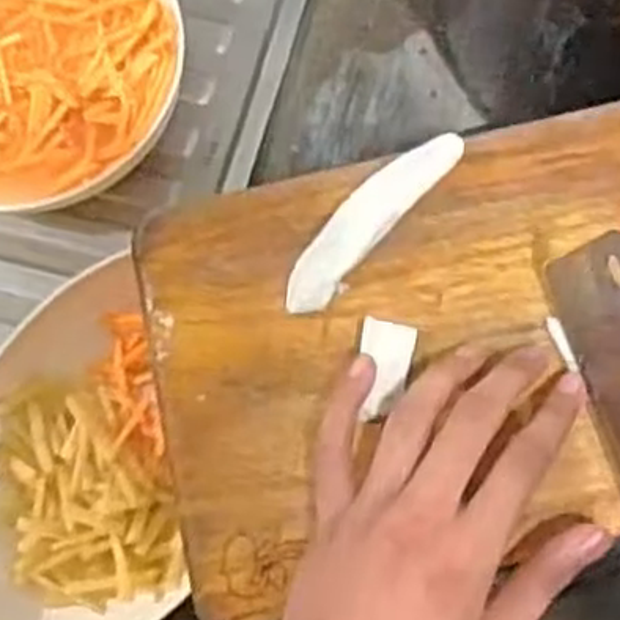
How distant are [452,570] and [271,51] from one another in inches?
15.37

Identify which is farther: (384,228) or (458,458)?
(384,228)

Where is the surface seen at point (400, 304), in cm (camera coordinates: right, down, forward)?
(3.9, -0.2, 44.0)

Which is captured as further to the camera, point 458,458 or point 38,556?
point 38,556

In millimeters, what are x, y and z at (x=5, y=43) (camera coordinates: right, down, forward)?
(-183, -162, 649)

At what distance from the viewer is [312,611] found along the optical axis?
0.39m

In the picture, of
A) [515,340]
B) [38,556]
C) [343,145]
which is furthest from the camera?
[343,145]

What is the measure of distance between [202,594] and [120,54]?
1.142 feet

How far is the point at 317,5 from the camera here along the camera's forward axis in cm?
65.6

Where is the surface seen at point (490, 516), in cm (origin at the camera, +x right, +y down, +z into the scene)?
(6.6, 7.6, 38.0)

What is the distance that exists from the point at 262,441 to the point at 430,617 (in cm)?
10.4

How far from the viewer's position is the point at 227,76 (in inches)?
25.76

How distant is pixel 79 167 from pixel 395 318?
27.7 cm

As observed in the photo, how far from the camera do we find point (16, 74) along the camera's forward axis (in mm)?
642

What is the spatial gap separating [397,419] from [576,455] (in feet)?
0.26

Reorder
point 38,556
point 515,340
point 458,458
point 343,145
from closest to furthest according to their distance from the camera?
point 458,458 → point 515,340 → point 38,556 → point 343,145

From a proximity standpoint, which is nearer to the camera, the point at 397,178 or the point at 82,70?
the point at 397,178

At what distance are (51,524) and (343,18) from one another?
0.35 m

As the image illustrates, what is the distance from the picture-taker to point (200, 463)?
1.420ft

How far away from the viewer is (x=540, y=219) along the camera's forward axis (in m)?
0.45

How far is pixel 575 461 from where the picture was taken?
0.42 m

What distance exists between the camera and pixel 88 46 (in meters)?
0.65

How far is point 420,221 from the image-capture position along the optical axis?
1.470 ft
